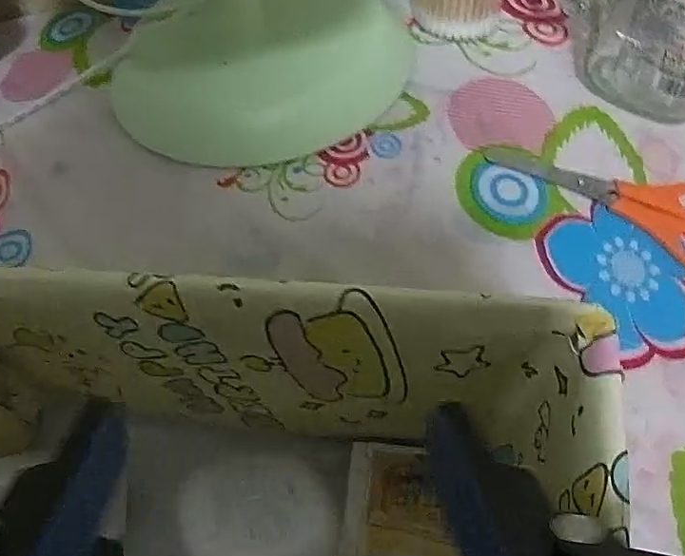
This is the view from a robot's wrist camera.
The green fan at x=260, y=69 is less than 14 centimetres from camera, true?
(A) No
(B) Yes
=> (A) No
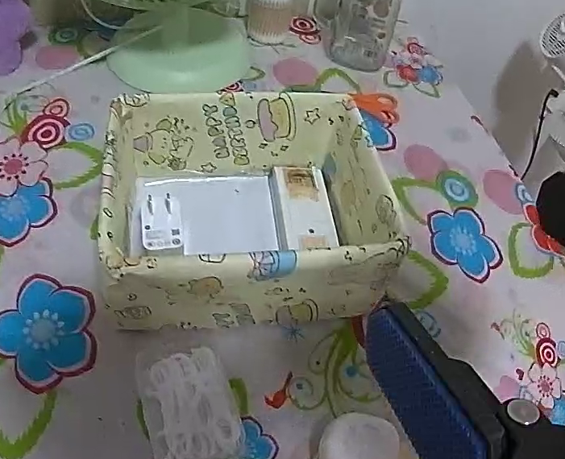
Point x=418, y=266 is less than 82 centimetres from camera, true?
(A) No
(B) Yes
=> (B) Yes
